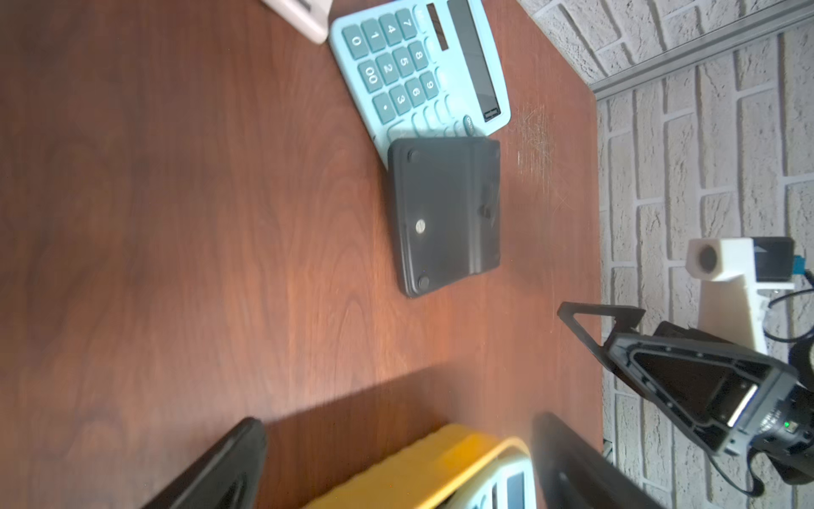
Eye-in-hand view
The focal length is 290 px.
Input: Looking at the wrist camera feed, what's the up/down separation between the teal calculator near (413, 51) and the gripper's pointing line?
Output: Up: 12.5 cm
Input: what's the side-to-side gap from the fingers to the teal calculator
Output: Right: 1.0 cm
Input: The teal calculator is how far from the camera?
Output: 22.1 cm
